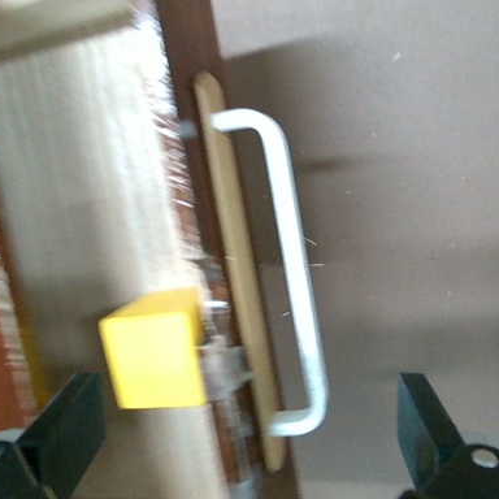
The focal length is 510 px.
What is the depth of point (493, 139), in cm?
33.9
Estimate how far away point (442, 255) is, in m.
0.36
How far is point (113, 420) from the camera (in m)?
0.28
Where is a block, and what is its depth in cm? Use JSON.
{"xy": [152, 348], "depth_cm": 25.6}
